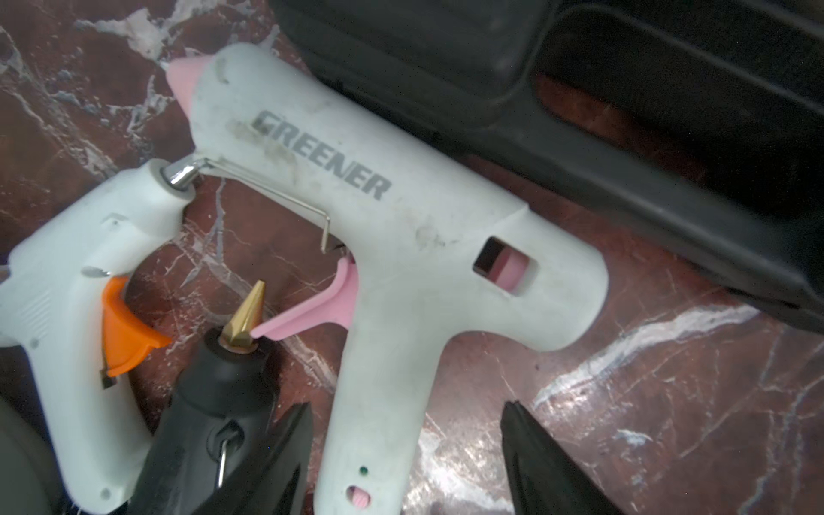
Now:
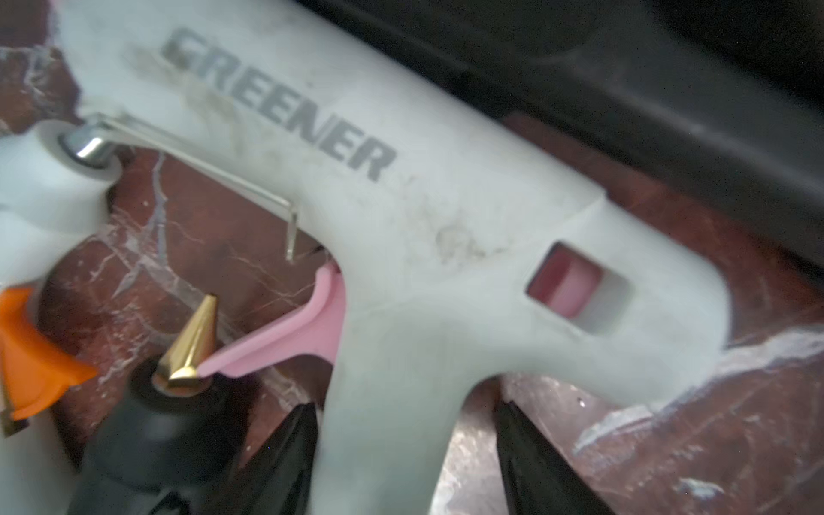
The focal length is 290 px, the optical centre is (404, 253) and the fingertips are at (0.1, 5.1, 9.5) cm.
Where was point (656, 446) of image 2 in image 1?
[596, 403]
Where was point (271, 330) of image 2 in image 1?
[305, 303]
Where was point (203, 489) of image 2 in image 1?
[253, 420]
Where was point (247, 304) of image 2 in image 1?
[282, 291]
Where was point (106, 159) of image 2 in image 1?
[187, 184]
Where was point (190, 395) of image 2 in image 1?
[244, 352]
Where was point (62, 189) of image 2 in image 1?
[161, 206]
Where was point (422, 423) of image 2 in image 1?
[409, 365]
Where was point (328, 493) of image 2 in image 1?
[344, 418]
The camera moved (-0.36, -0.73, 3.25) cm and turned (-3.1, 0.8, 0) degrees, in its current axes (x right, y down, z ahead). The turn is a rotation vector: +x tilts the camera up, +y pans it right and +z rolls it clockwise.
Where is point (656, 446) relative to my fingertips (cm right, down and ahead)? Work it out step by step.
Match in image 1: (596, 403)
Lens distortion: small
Corrected for the turn = (596, 403) rotated by (3.1, -0.8, 0) degrees = (585, 382)
Shift in x = 585 − 656 = -71 px
Pixels from centre = 585 − 404 = 181 px
Depth = (focal length × move right − pixels from centre × move ahead) ÷ shift = (290 × (-0.36) − 181 × 3.25) ÷ (-71) = (-104.4 − 588.25) ÷ (-71) = -692.65 ÷ (-71) = 9.8 cm
Right of the camera ≈ 8.5 cm
Down from the camera ≈ 6.1 cm
Offset = (right, down, depth) − fingertips = (8.5, 6.1, 9.8) − (0.1, 5.1, 9.5) = (8.4, 1.0, 0.3) cm
Would the fingertips close on that exact spot? no
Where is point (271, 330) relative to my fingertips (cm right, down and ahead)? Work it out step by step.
Match in image 1: (305, 303)
Lens distortion: small
Corrected for the turn = (305, 303) rotated by (3.1, -0.8, 0) degrees = (301, 287)
Shift in y = 287 − 330 = -43 px
Pixels from centre = 287 − 253 = 34 px
Depth = (focal length × move down − pixels from centre × move ahead) ÷ shift = (290 × (-0.73) − 34 × 3.25) ÷ (-43) = (-211.7 − 110.5) ÷ (-43) = -322.2 ÷ (-43) = 7.5 cm
Right of the camera = (x − centre x) × depth ÷ focal length = (271 − 404) × 7.5 ÷ 290 = -3.4 cm
Down from the camera = (y − centre y) × depth ÷ focal length = (330 − 253) × 7.5 ÷ 290 = 2.0 cm
Offset = (right, down, depth) − fingertips = (-3.4, 2.0, 7.5) − (0.1, 5.1, 9.5) = (-3.5, -3.1, -2.0) cm
Would the fingertips close on that exact spot? no
